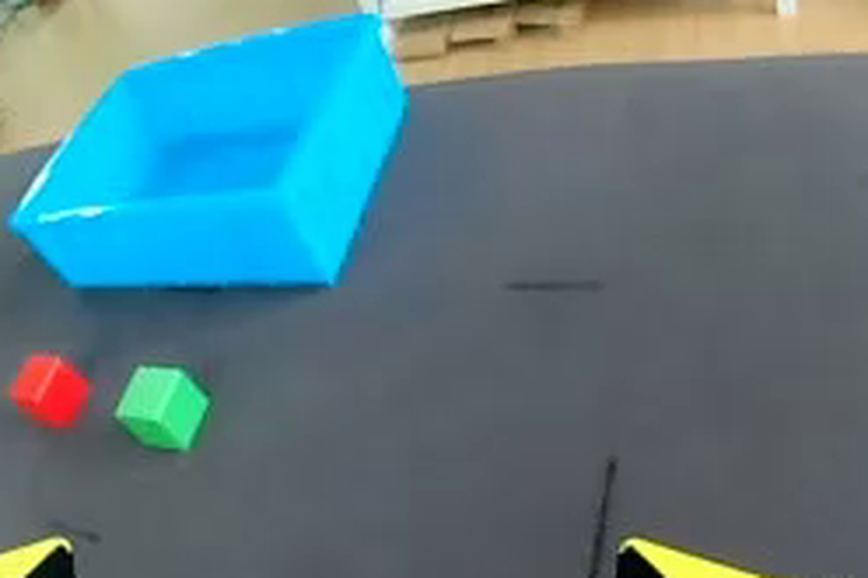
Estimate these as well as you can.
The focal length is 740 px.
Query: How wide is the green cube, so I know how far to open the claw in mm?
Result: 45 mm
Query: Depth to the green cube, please. Use mm.
Result: 351 mm
